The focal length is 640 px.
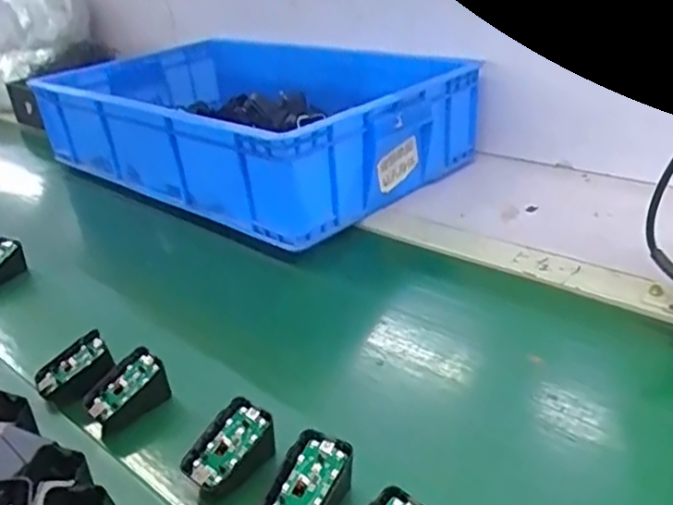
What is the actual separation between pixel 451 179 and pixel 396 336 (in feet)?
1.260

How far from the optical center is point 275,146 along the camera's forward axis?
696mm

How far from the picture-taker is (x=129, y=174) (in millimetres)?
1019

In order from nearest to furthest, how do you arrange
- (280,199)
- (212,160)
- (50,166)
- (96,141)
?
(280,199)
(212,160)
(96,141)
(50,166)

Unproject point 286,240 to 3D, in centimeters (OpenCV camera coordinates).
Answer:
(-5.9, -1.4, 75.7)

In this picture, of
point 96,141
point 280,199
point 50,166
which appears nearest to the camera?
point 280,199

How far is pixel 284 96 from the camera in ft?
3.847

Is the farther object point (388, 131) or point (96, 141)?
point (96, 141)

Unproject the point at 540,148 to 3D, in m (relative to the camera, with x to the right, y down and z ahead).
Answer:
(0.315, -0.161, 0.994)

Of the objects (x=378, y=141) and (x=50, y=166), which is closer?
(x=378, y=141)

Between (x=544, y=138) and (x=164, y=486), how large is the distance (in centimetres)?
76.4

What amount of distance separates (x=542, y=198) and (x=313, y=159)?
0.313 metres

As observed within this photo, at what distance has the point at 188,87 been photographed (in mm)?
1341

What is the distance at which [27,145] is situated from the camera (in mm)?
1530

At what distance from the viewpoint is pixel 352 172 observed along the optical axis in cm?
77.1

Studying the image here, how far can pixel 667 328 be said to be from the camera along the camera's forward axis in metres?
0.598

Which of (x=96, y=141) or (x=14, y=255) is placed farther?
(x=96, y=141)

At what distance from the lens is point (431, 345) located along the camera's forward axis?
0.588 metres

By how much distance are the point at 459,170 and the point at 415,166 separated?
0.326 feet

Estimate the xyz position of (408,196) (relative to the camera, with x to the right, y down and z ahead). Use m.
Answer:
(0.099, -0.077, 0.887)

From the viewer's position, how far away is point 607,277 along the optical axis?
64.1 centimetres

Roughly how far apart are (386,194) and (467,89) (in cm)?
20.7

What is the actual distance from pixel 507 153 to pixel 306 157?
0.406m
